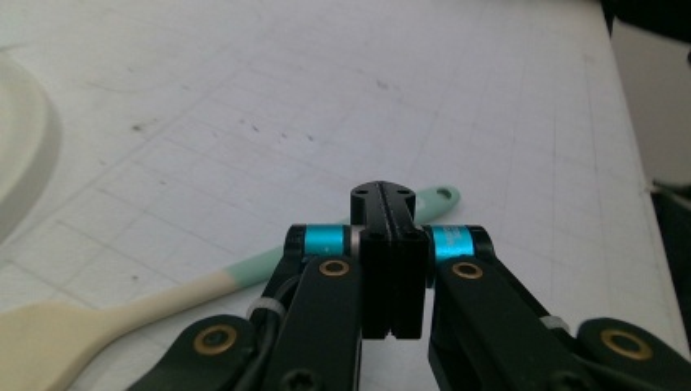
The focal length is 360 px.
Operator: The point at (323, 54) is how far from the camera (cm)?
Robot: approx. 25.7cm
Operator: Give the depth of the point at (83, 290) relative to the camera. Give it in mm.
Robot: approx. 122mm
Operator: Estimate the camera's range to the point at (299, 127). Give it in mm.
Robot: approx. 196mm
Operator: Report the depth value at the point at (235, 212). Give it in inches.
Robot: approx. 6.0in
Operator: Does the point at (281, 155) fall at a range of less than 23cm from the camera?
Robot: yes
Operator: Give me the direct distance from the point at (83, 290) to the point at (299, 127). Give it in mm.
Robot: approx. 122mm
